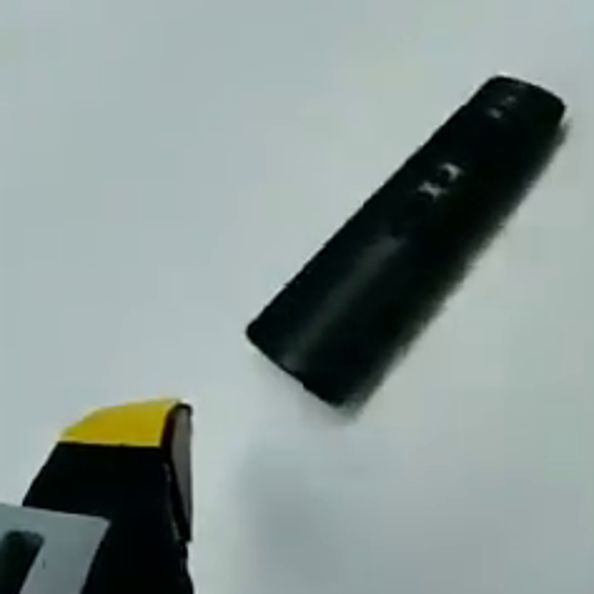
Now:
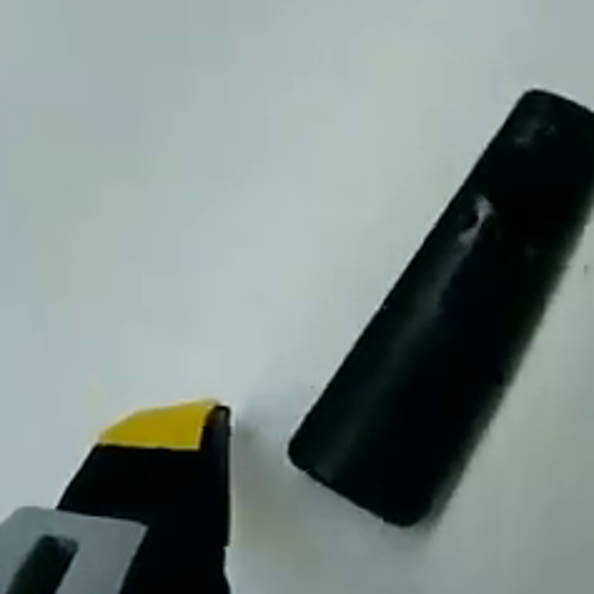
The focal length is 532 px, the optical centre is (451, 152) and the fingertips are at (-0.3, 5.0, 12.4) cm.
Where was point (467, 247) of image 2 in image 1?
[433, 197]
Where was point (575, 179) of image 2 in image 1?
[528, 146]
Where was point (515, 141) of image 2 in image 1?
[479, 116]
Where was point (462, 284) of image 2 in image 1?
[424, 225]
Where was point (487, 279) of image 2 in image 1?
[442, 221]
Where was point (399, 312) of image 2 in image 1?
[364, 237]
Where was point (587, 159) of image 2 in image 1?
[542, 130]
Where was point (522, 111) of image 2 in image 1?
[487, 92]
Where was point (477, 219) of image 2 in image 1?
[445, 177]
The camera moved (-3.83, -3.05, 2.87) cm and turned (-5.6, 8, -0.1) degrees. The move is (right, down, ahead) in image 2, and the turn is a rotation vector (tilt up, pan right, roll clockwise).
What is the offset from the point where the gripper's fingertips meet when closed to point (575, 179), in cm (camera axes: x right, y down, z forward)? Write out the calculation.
In image 1: (528, 146)
Lens distortion: small
With the camera's turn undone = (528, 146) rotated by (5.6, -8, 0.1) degrees = (453, 94)
Disparity in x = 453 - 575 = -122 px
Pixels from centre = 453 - 451 = 2 px
Depth = (focal length * move right - pixels from centre * move ahead) / disparity = (532 * (-3.83) - 2 * 2.87) / (-122) = (-2037.56 - 5.74) / (-122) = -2043.3 / (-122) = 16.7 cm
Right of the camera = (x - centre x) * depth / focal length = (575 - 451) * 16.7 / 532 = 3.9 cm
Down from the camera = (y - centre y) * depth / focal length = (179 - 152) * 16.7 / 532 = 0.8 cm
From the fingertips = (right, down, depth) - fingertips = (3.9, 0.8, 16.7) - (-0.3, 5.0, 12.4) = (4.2, -4.2, 4.3) cm
Between the fingers? no
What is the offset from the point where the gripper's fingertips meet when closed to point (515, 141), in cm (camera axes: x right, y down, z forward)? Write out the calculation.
In image 1: (479, 116)
Lens distortion: small
With the camera's turn undone = (479, 116) rotated by (5.6, -8, 0.1) degrees = (405, 63)
Disparity in x = 405 - 515 = -110 px
Pixels from centre = 405 - 451 = -46 px
Depth = (focal length * move right - pixels from centre * move ahead) / disparity = (532 * (-3.83) - (-46) * 2.87) / (-110) = (-2037.56 - (-132.02)) / (-110) = -1905.54 / (-110) = 17.3 cm
Right of the camera = (x - centre x) * depth / focal length = (515 - 451) * 17.3 / 532 = 2.1 cm
Down from the camera = (y - centre y) * depth / focal length = (141 - 152) * 17.3 / 532 = -0.4 cm
From the fingertips = (right, down, depth) - fingertips = (2.1, -0.4, 17.3) - (-0.3, 5.0, 12.4) = (2.4, -5.4, 4.9) cm
Between the fingers? no
